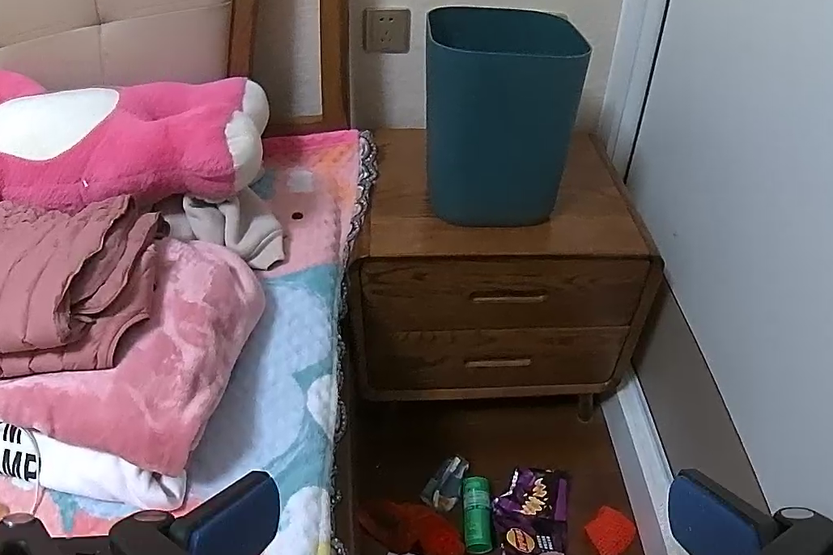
(1) depth check: the litter vs the teal bin, which is farther
Solution: The litter
(2) need width of the teal bin
Solution: Approximately 210 millimetres
(3) Where along the depth axis is the nightstand, counting from the camera?
Solution: Approximately 970 millimetres
(4) For the log: distance between the teal bin at x=502, y=117 and the nightstand at x=506, y=295?
Solution: Approximately 293 millimetres
